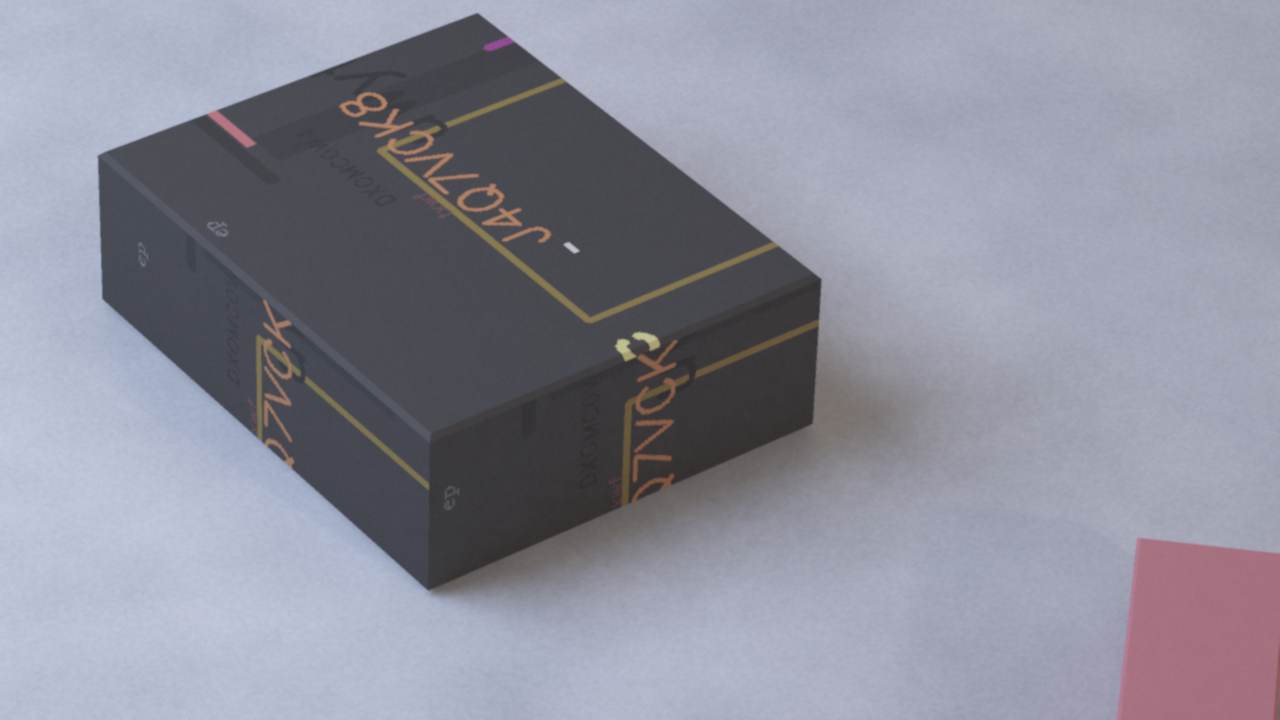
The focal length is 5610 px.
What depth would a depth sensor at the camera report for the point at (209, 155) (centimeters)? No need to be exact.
81 cm, roughly.
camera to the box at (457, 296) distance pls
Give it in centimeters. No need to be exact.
78 cm, roughly.
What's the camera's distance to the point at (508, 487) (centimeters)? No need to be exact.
Maybe 77 cm.
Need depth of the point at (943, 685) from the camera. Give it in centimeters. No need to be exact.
76 cm from the camera.
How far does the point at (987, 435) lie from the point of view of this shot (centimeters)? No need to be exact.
It's 81 cm away.
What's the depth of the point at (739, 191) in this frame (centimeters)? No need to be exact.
Around 86 cm.
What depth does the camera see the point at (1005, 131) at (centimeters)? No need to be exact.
About 87 cm from the camera.
